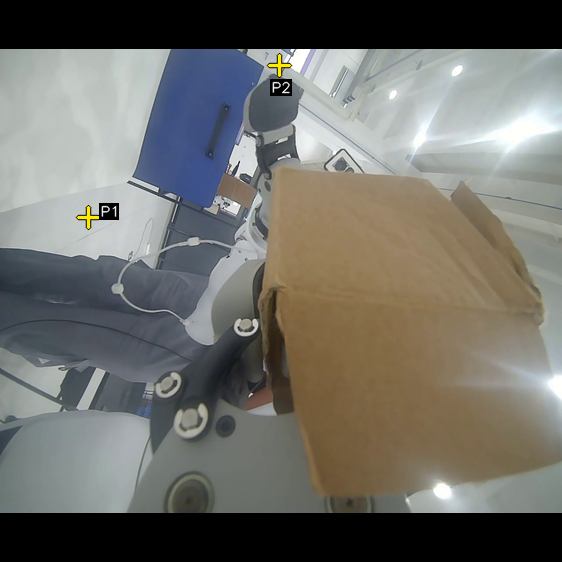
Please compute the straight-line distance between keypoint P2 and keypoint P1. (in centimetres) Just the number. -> 516
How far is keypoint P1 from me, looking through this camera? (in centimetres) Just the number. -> 154
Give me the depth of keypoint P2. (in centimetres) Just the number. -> 422
